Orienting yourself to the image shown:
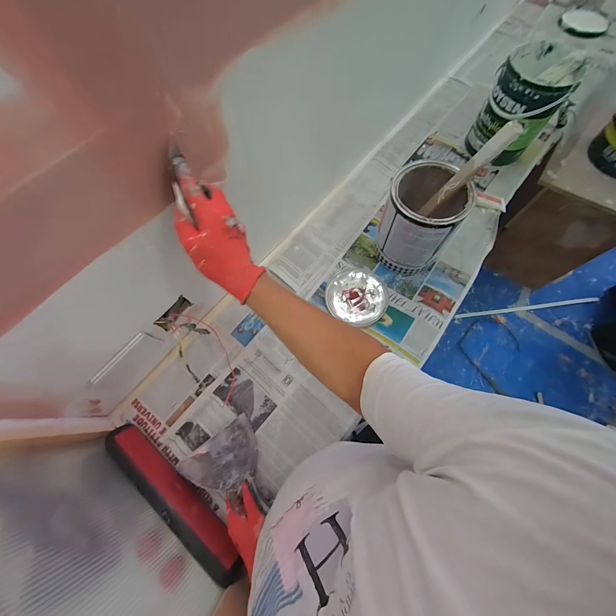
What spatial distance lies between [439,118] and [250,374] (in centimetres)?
99.5

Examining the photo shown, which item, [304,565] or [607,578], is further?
[304,565]

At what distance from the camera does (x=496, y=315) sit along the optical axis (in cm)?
162.3

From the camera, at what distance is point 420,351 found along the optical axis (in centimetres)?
63.3

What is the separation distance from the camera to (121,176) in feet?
1.107

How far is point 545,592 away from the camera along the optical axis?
0.421 feet

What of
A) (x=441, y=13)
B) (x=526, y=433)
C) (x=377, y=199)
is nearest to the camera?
(x=526, y=433)

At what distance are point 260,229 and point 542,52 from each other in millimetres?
831

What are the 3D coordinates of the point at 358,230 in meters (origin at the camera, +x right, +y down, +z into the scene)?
(0.141, -0.214, 0.759)

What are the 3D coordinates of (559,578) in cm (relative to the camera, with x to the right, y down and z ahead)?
(11.7, 12.6, 12.8)

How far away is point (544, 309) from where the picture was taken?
1.673 meters

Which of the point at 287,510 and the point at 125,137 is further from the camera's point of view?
the point at 287,510

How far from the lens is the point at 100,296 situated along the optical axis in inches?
16.89

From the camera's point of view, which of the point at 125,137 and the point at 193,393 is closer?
the point at 125,137

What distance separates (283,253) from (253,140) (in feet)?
0.906

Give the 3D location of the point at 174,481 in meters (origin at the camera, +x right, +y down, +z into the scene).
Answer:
(-0.257, 0.333, 0.526)

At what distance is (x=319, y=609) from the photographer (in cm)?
21.9

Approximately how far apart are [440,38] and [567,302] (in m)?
1.620

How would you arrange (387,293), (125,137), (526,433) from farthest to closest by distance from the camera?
(387,293) → (125,137) → (526,433)

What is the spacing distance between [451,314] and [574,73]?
0.633 metres

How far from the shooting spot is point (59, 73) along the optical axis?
245 mm

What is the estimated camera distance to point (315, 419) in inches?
23.44

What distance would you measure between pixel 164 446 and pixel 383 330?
1.806ft
